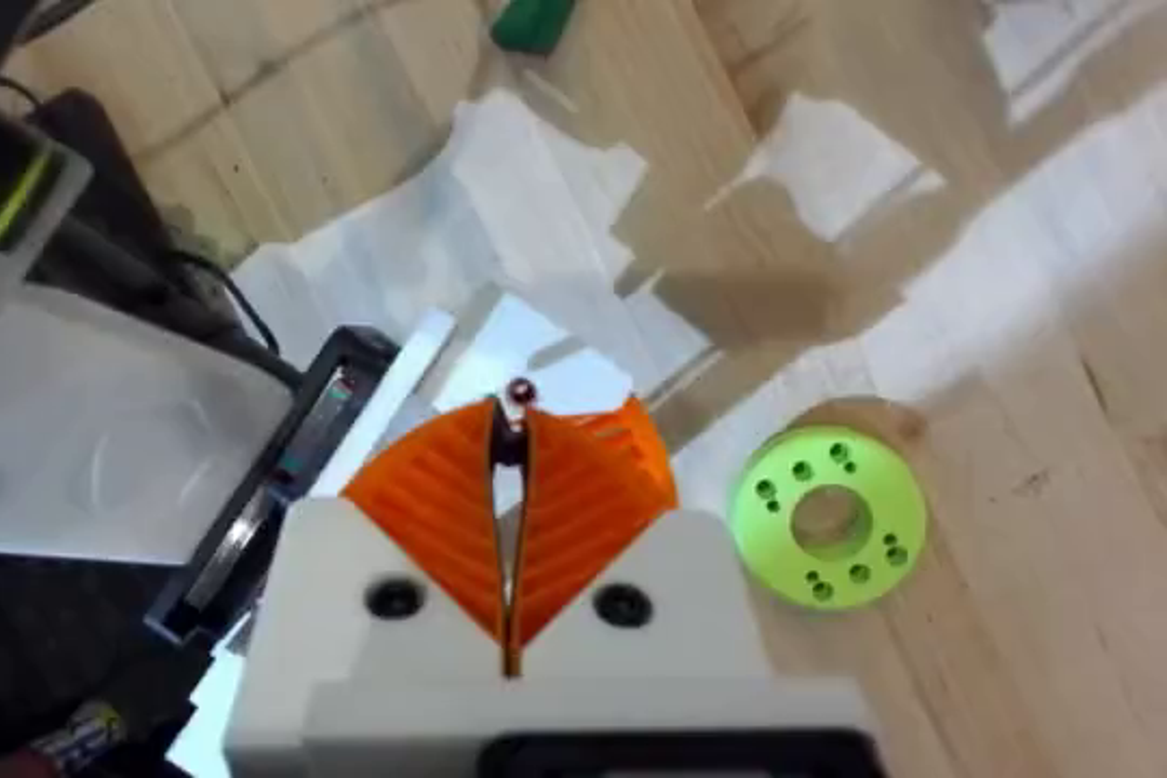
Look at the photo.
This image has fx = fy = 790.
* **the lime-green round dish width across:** 9.1 cm
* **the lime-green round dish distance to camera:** 38.1 cm
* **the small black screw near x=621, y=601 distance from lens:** 11.6 cm
